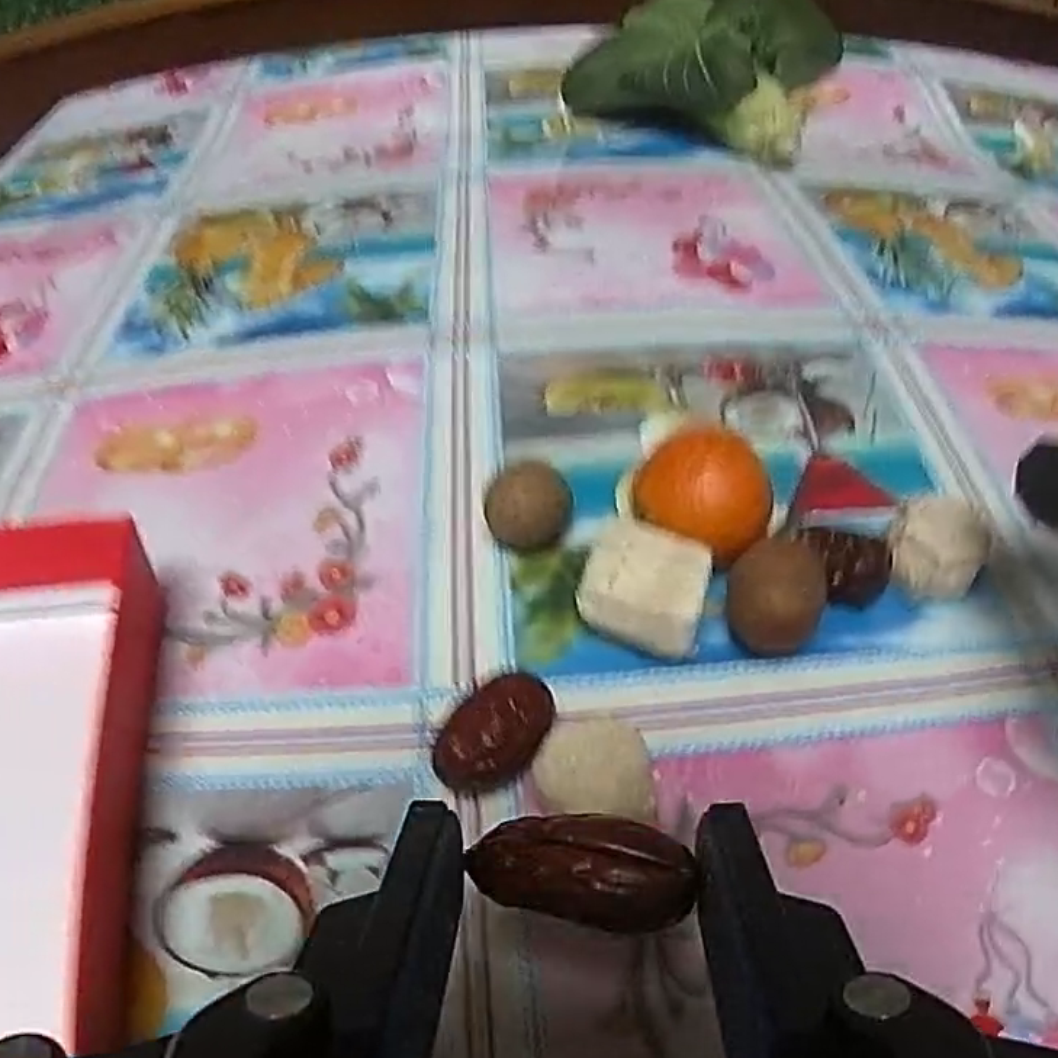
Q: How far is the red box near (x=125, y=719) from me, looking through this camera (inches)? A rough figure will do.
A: Its depth is about 7 in.
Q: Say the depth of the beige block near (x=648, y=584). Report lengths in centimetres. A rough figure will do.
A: Approximately 19 cm.
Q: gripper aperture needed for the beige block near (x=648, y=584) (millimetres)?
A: Somewhere near 27 mm.
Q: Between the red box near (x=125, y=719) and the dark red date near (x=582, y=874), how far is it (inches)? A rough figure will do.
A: Roughly 4 in.
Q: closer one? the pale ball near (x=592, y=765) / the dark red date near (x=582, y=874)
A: The dark red date.
